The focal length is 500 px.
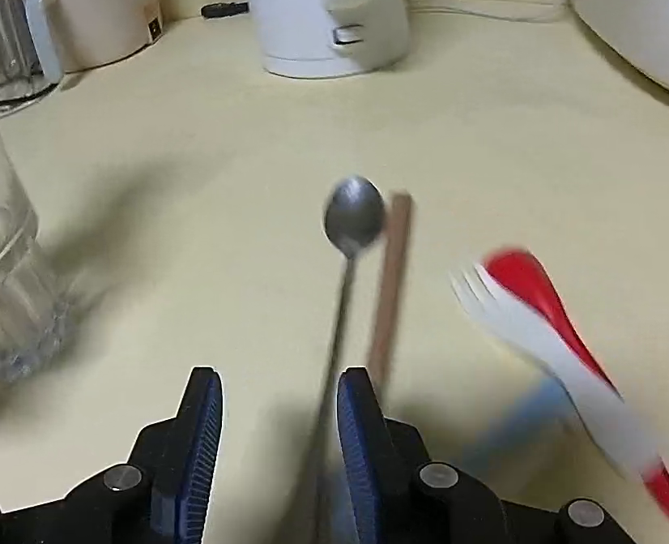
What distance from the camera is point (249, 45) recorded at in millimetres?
475

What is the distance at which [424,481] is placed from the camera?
0.08 m

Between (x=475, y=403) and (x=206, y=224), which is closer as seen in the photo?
(x=475, y=403)

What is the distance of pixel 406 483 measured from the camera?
0.08m

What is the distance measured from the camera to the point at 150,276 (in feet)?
0.78

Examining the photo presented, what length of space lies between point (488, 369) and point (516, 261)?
0.06 m

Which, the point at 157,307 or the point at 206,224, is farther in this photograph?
the point at 206,224

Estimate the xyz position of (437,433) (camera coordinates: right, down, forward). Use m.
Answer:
(0.037, 0.056, 0.165)

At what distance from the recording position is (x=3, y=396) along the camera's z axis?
0.19 m

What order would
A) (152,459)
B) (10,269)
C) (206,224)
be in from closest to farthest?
(152,459) → (10,269) → (206,224)

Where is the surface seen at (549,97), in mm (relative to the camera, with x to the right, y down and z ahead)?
(162, -126, 330)

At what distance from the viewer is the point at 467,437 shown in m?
0.16

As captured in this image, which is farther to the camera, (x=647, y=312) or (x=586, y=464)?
(x=647, y=312)

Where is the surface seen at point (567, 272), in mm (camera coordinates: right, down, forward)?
(106, 1, 210)

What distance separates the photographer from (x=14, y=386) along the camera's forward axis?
0.19 meters

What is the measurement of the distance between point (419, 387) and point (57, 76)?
0.51 m

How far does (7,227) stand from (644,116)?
0.40m

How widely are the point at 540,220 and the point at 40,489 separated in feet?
0.84

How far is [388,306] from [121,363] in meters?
0.12

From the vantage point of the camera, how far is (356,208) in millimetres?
241

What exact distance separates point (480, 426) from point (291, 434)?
2.64 inches

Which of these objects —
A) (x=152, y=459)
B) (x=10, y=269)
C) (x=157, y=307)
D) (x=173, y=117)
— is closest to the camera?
(x=152, y=459)

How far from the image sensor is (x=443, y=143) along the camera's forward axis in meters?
0.30
